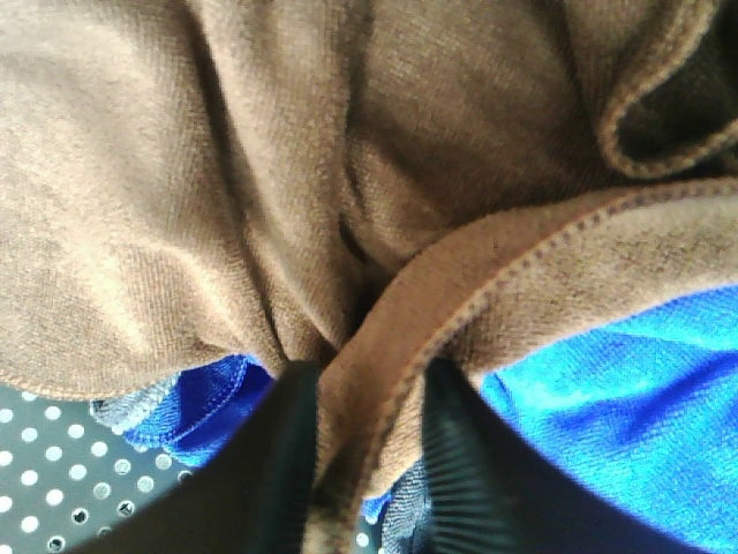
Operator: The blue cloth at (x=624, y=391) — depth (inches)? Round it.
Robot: Approximately 6 inches.
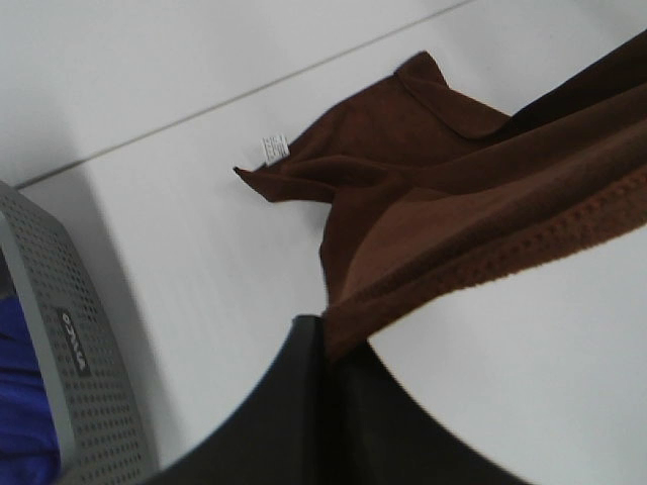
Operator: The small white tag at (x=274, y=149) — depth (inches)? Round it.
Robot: Approximately 21 inches.
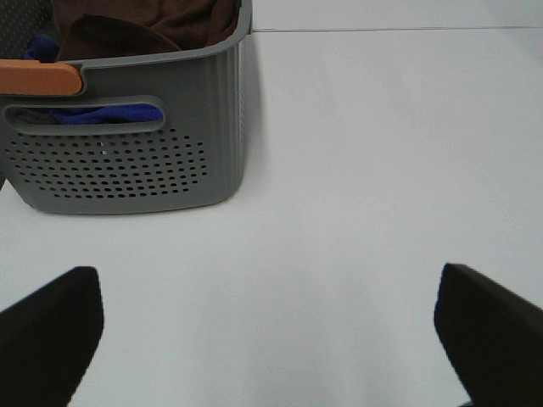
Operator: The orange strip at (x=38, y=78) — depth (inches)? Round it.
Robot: Approximately 12 inches.
